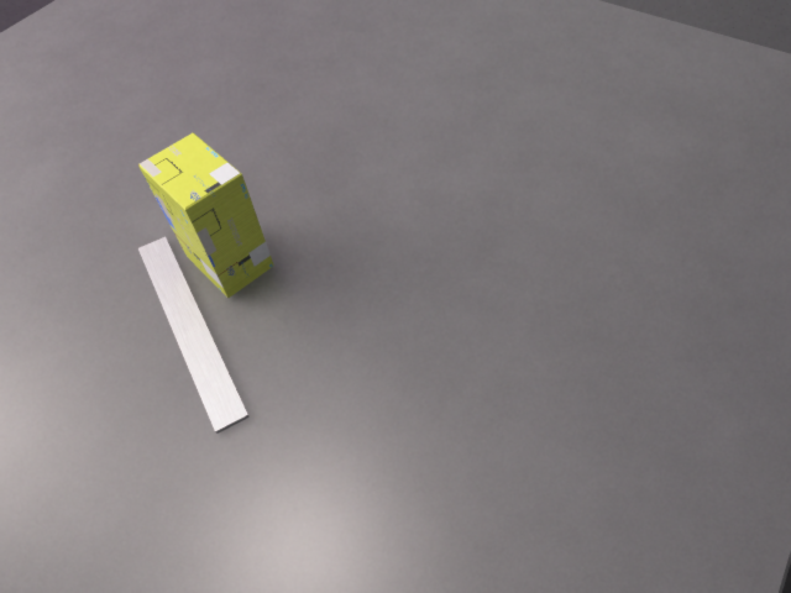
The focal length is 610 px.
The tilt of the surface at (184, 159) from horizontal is 0°.
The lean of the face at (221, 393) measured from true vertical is 90°.
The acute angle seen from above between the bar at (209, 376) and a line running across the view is 60°.
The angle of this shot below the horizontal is 55°.
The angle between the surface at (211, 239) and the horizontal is 90°.
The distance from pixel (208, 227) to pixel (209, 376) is 8.3 cm.
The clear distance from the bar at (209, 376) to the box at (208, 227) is 0.7 cm.
